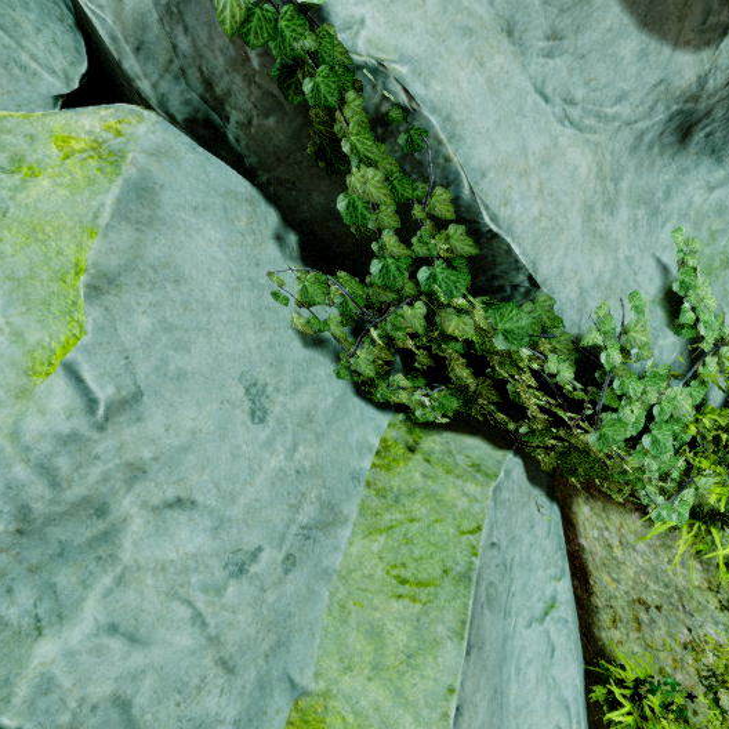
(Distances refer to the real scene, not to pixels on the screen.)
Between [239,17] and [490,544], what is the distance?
9.40ft

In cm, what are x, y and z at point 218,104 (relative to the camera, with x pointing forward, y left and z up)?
(202, 70, 124)

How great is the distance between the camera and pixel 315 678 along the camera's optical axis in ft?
7.49

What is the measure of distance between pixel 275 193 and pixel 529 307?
4.91ft

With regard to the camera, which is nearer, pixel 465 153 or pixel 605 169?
pixel 465 153

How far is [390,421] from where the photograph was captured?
304 cm

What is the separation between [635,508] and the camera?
317 cm

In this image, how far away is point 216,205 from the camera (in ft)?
7.21

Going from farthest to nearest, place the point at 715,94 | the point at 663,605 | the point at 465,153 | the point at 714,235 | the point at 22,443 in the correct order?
the point at 663,605
the point at 714,235
the point at 715,94
the point at 465,153
the point at 22,443

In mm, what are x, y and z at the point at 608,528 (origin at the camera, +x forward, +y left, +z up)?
(3277, -1734, -1158)

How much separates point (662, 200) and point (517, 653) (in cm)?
304

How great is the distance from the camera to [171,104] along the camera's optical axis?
1980mm

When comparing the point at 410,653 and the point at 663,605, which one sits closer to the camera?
the point at 410,653

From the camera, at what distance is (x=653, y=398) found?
243cm

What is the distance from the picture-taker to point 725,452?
9.40ft

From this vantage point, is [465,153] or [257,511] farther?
[257,511]

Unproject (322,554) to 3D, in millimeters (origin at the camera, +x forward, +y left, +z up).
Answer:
(2514, 240, -1049)

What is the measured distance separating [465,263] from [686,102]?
5.19 feet

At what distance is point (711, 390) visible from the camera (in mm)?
2838

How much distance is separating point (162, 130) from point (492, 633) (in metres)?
3.29

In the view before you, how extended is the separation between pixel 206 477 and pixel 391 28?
2.03 meters

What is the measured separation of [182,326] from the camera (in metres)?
2.00

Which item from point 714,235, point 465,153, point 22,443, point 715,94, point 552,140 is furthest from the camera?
point 714,235
